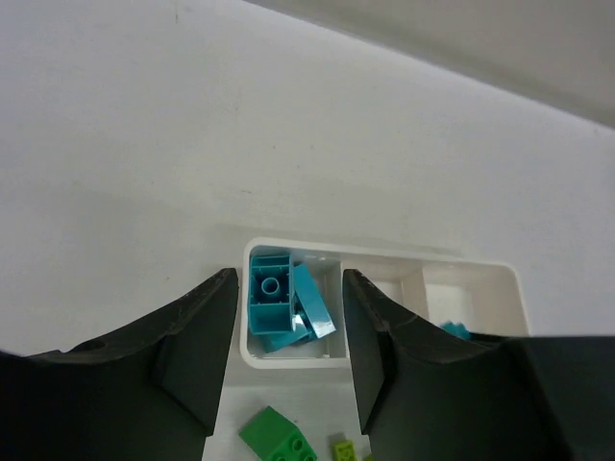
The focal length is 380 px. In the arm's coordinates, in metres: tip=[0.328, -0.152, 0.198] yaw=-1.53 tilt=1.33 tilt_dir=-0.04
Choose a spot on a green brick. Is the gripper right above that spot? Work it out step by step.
Green brick: at (276, 441)
Going straight down, the gripper lands at: (242, 332)
Gap right in the image: about 0.030 m
Gap up in the image: about -0.070 m
Image right, in the arm's axes = (cos(yaw), sin(yaw)) = (cos(-1.53), sin(-1.53)) = (0.041, -0.999)
Image up, in the arm's axes = (-sin(yaw), cos(yaw)) = (0.999, 0.041)
Move = gap right * image right + gap up * image up = 0.030 * (0.041, -0.999) + (-0.070) * (0.999, 0.041) = (-0.069, -0.033) m
Target = tip + move = (0.328, -0.152) + (-0.069, -0.033) = (0.259, -0.185) m
Length of the move = sqrt((-0.069)^2 + (-0.033)^2) = 0.076 m
Lined up (within 0.02 m)? 0.076 >= 0.02, so no
